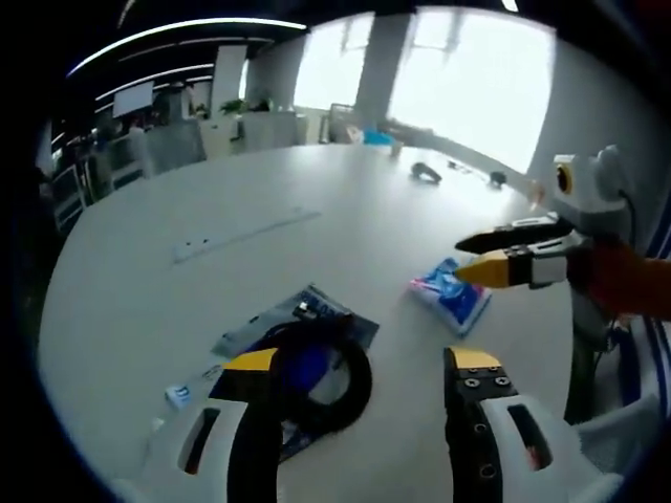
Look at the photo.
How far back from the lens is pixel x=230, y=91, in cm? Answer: 351 cm
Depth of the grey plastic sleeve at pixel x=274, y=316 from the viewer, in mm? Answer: 230 mm
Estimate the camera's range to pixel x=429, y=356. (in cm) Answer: 23 cm
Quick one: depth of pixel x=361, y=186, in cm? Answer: 62 cm
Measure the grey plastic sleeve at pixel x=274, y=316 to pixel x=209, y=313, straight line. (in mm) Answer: 88 mm
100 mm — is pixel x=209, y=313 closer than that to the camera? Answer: no
